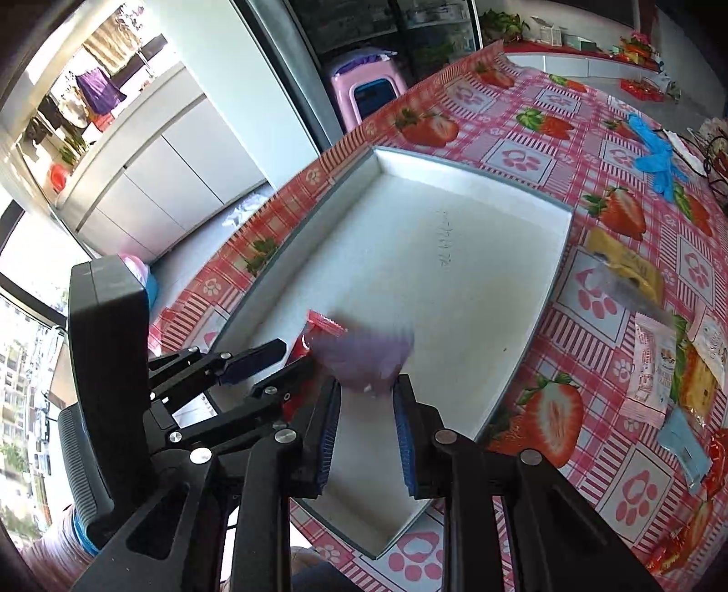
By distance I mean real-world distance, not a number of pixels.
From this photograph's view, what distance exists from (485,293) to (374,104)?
3.920 feet

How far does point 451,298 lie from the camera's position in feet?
0.674

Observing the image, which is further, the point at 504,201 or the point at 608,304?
the point at 504,201

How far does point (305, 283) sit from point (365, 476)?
17.2 cm

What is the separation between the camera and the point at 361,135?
270 mm

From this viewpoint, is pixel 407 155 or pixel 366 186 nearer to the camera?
pixel 407 155

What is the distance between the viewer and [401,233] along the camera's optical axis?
0.801 ft

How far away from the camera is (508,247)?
0.207m

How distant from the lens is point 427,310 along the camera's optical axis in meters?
0.208

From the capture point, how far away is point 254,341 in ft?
0.801

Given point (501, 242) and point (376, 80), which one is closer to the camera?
point (501, 242)

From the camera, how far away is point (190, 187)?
109.6 centimetres

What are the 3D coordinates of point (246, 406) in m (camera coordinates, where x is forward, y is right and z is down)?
(0.135, -0.064, 0.051)

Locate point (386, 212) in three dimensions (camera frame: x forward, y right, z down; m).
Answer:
(0.259, 0.019, -0.095)

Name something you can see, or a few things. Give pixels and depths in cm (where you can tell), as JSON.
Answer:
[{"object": "pink stool", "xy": [369, 87], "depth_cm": 87.8}, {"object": "blurred pink packet", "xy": [369, 360]}, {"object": "red packet", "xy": [321, 326], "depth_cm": 20.7}, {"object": "tray", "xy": [432, 296], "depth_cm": 21.1}]

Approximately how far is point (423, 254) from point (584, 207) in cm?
18.2

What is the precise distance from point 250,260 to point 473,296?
20.7 centimetres

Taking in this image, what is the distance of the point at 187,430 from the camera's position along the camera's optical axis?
109mm
